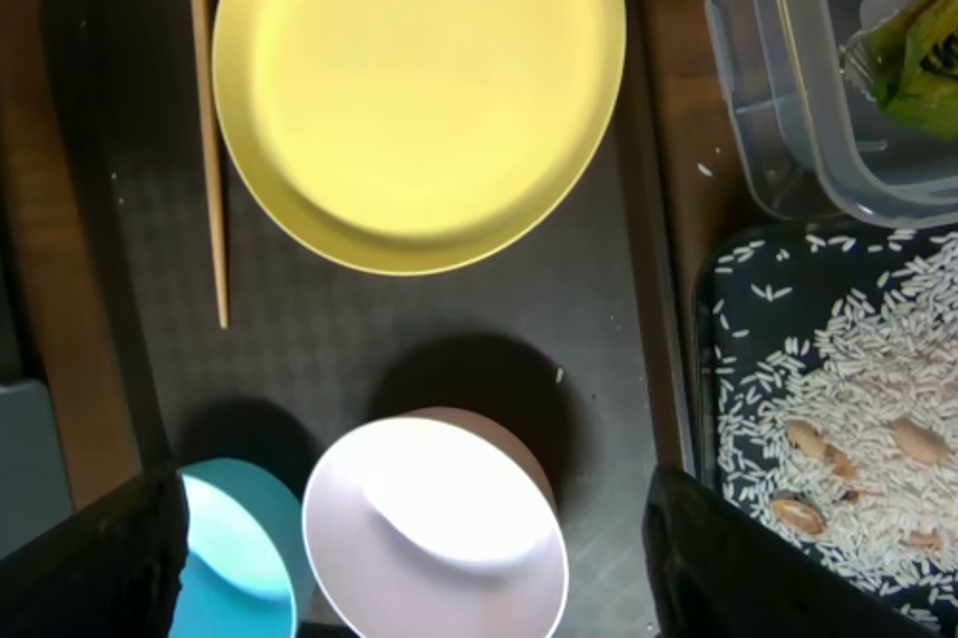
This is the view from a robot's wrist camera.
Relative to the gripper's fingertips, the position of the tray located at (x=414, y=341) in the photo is higher.
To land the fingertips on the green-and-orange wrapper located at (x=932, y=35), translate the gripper 15 centimeters to the right, 6 centimeters up and 12 centimeters forward.
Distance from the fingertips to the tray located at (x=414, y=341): 21 centimeters.
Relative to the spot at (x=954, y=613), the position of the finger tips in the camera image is higher.
